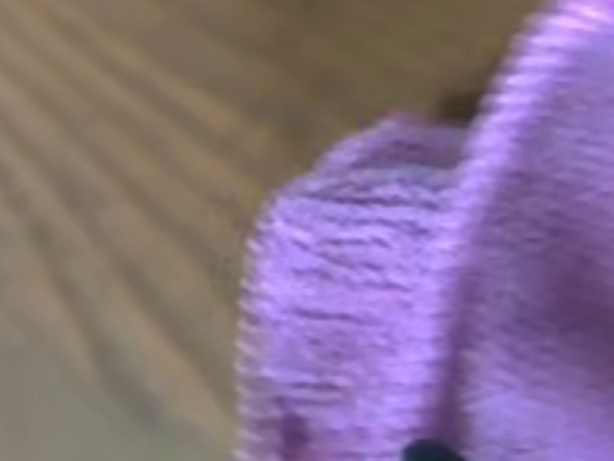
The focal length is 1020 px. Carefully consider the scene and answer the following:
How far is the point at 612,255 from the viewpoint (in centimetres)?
13.2

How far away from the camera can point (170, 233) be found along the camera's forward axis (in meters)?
0.224

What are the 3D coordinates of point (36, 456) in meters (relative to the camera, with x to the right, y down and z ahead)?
(-0.064, 0.053, 0.238)

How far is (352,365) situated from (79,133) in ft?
0.432

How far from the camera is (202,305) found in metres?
0.214

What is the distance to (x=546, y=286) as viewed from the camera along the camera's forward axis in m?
0.134

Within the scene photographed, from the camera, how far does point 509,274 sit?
13.5 cm

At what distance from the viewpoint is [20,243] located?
258 millimetres

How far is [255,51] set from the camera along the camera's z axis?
0.219 metres

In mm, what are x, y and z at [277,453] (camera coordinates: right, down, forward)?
(-5, 33, 154)

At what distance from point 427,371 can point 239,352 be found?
0.075m

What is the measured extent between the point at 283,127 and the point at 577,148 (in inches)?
3.38

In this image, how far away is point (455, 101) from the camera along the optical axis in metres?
0.186

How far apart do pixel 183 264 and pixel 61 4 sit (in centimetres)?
9.3

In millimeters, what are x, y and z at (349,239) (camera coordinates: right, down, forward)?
(5, 1, 145)

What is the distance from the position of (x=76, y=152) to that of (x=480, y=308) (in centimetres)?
14.4

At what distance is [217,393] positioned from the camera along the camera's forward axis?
0.207m
